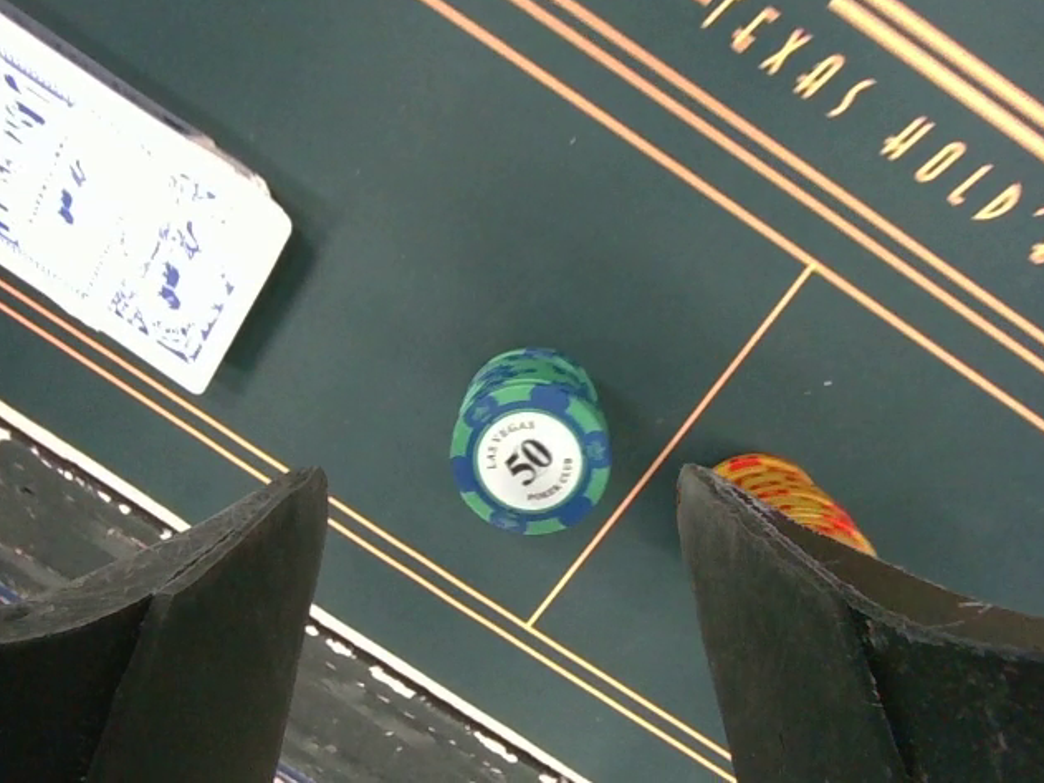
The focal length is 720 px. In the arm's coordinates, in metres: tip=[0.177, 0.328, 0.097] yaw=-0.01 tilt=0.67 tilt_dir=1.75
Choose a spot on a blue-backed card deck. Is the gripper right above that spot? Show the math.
Blue-backed card deck: pixel (91, 194)
Where the gripper would land: (518, 478)
Gap right in the image: about -0.130 m
Gap up in the image: about 0.074 m
Image right, in the arm's axes = (cos(yaw), sin(yaw)) = (cos(-0.01), sin(-0.01)) = (1.000, -0.010)
Image up, in the arm's axes = (-sin(yaw), cos(yaw)) = (0.010, 1.000)
Move = gap right * image right + gap up * image up = -0.130 * (1.000, -0.010) + 0.074 * (0.010, 1.000) = (-0.129, 0.075) m
New position = tip + move = (0.177, 0.328) + (-0.129, 0.075) = (0.048, 0.403) m
Length of the move = sqrt((-0.129)^2 + 0.075^2) = 0.149 m
Lined up (within 0.02 m)? 0.149 >= 0.02, so no
